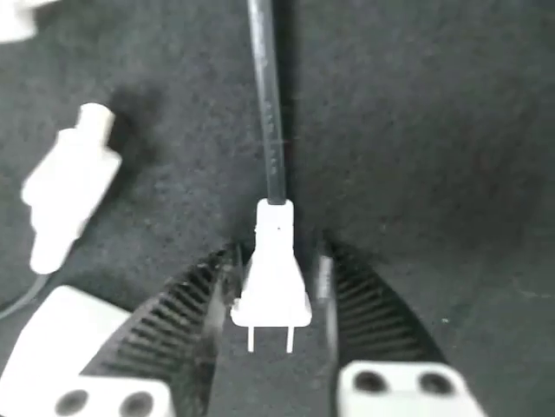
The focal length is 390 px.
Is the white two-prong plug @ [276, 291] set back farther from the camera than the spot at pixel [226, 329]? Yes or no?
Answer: No
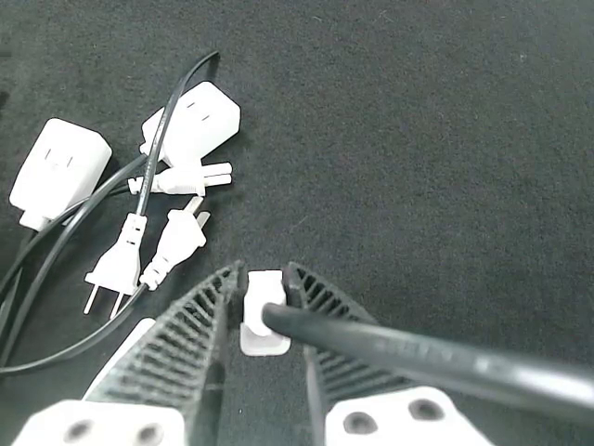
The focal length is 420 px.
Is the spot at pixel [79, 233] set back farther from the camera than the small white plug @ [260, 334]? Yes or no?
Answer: Yes
